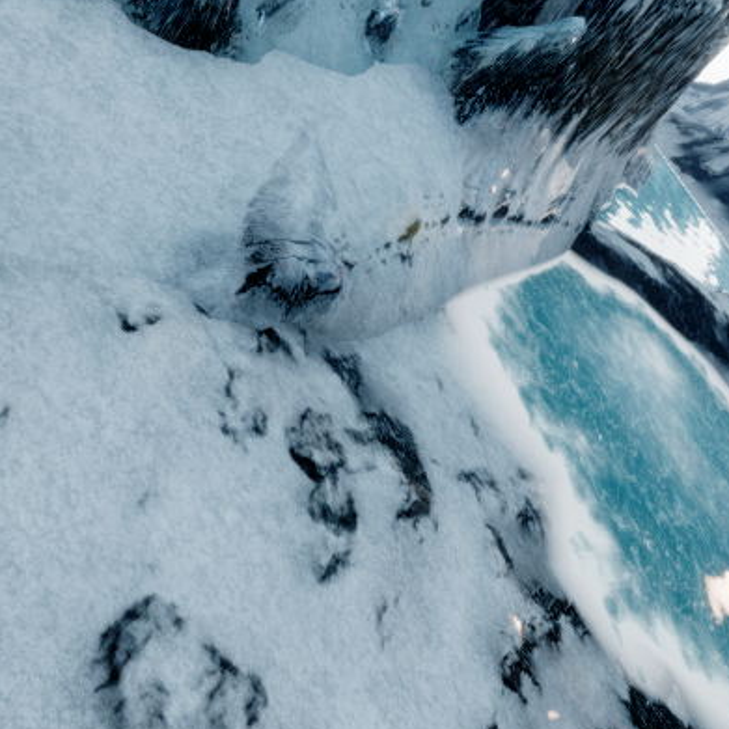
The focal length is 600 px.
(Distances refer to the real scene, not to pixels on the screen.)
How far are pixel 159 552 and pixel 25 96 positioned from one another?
400 centimetres

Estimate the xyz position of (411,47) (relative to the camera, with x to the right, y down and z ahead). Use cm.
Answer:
(71, -483, 855)

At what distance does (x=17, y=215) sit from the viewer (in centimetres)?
460

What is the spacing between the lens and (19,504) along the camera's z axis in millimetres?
3949

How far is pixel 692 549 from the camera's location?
38.8ft

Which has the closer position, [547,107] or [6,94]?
[6,94]

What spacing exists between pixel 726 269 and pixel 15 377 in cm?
5735

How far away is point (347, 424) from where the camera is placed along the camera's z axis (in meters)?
6.34

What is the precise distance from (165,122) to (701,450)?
539 inches

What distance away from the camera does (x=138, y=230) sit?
17.5ft

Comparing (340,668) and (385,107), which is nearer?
(340,668)

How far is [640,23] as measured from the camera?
10.0 m

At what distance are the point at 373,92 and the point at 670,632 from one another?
352 inches

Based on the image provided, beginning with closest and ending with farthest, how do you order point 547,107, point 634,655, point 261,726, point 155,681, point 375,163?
point 155,681
point 261,726
point 375,163
point 634,655
point 547,107

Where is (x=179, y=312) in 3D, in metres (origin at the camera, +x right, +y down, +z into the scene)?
(-1.74, -0.51, 5.44)

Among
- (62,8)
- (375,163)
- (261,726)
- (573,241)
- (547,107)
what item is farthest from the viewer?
(573,241)

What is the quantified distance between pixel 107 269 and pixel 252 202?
185 cm

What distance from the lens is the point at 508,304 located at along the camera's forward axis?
11.6 metres

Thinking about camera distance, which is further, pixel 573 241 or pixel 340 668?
pixel 573 241

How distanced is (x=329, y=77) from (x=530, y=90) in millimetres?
4156

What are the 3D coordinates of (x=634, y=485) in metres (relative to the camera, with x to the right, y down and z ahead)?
(4.73, 2.03, 11.54)

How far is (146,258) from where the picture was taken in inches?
211

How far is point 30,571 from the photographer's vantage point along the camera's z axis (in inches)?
151
